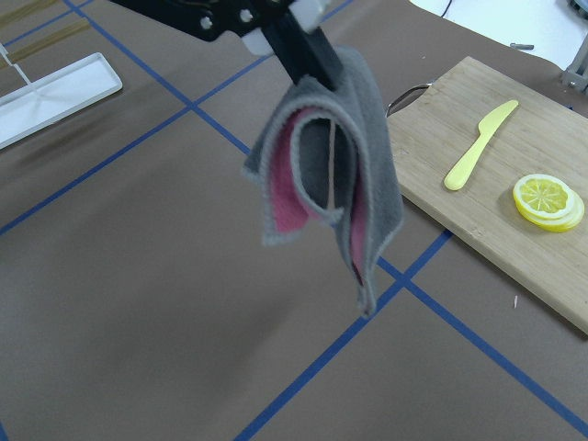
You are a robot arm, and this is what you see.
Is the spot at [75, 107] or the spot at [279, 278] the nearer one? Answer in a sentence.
Pretty sure it's the spot at [279, 278].
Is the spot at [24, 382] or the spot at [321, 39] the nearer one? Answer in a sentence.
Pretty sure it's the spot at [321, 39].
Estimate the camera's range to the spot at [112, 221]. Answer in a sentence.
It's roughly 534 millimeters from the lens.
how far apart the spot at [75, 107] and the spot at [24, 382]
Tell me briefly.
Just about 408 millimeters.
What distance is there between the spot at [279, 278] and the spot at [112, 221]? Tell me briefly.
Roughly 231 millimeters in a straight line.
